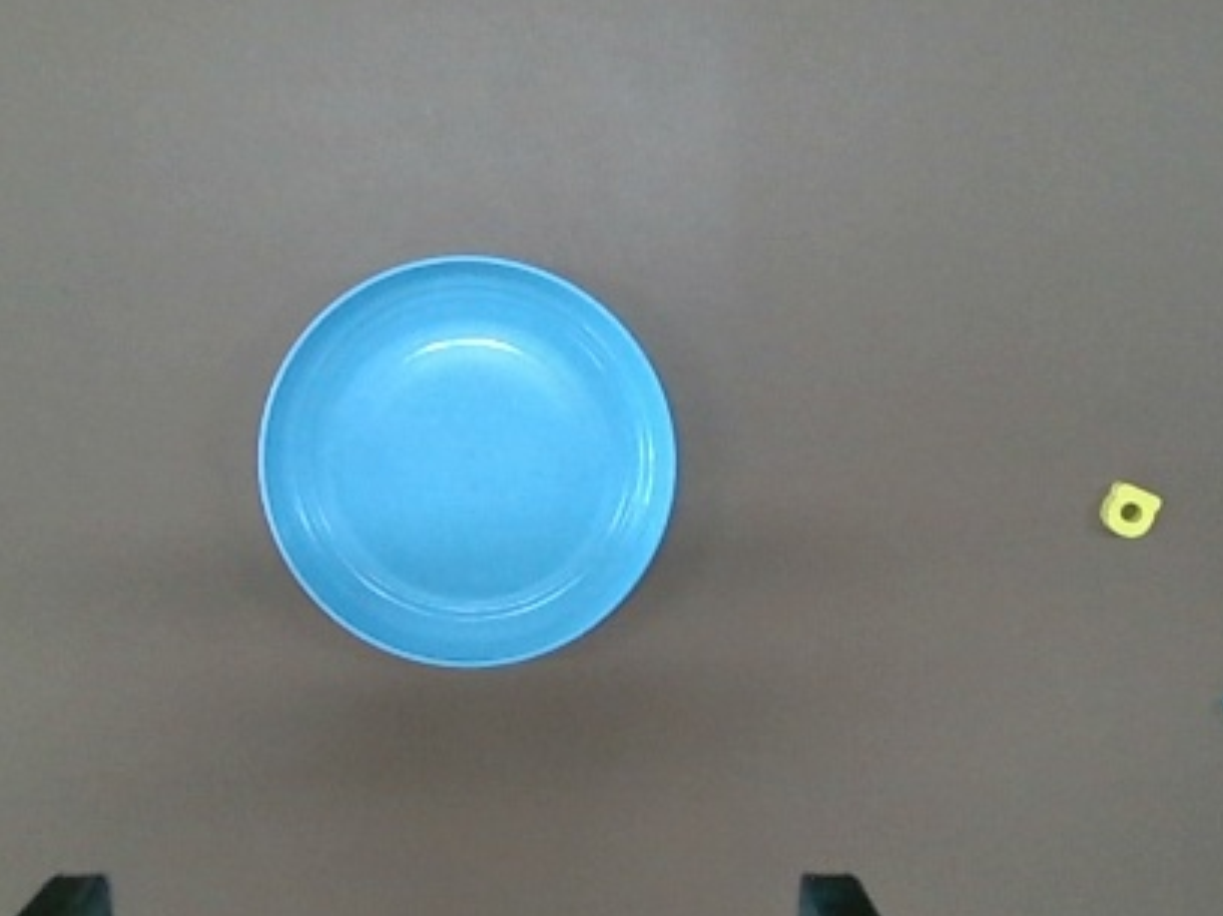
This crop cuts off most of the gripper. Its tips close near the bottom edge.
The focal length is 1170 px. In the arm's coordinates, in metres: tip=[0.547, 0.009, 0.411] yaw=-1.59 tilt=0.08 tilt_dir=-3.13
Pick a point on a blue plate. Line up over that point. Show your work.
Blue plate: at (467, 464)
Where the gripper would land: (509, 446)
Error right in the picture ≈ -0.021 m
Error up in the picture ≈ -0.007 m
Picture right, in the arm's axes = (cos(yaw), sin(yaw)) = (cos(-1.59), sin(-1.59)) = (-0.019, -1.000)
Picture up, in the arm's axes = (-sin(yaw), cos(yaw)) = (1.000, -0.019)
Move = error right × picture right + error up × picture up = -0.021 × (-0.019, -1.000) + (-0.007) × (1.000, -0.019) = (-0.007, 0.021) m
Target = tip + move = (0.547, 0.009) + (-0.007, 0.021) = (0.540, 0.030) m
Length of the move = √((-0.007)² + 0.021²) = 0.022 m
Lined up already (within 0.02 m)? 0.022 ≥ 0.02, so no
